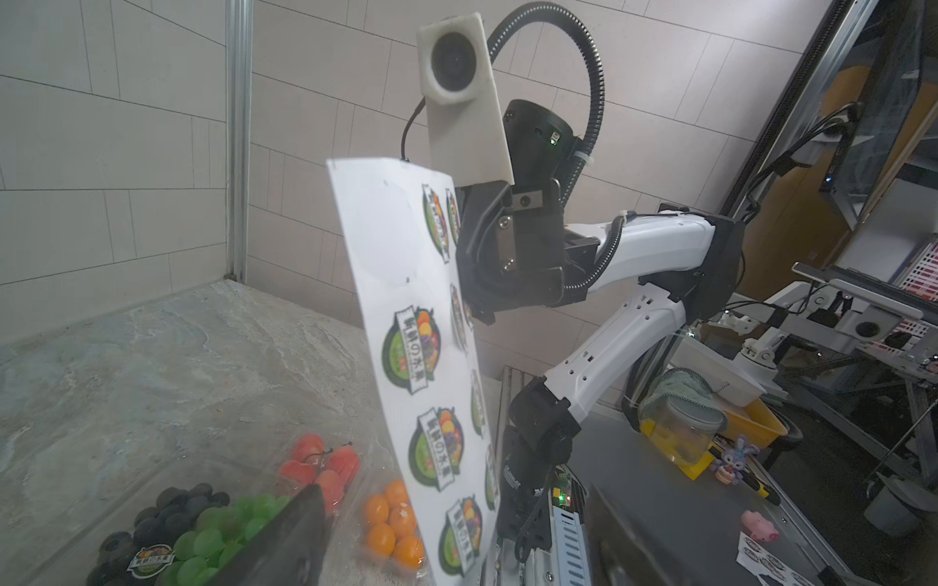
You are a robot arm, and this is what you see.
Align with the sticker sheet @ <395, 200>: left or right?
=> Left, judging by the image.
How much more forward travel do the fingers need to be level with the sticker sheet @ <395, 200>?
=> 0.030 metres ahead.
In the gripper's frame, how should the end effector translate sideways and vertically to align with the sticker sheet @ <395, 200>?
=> Move 0.016 metres to the left and 0.072 metres up.
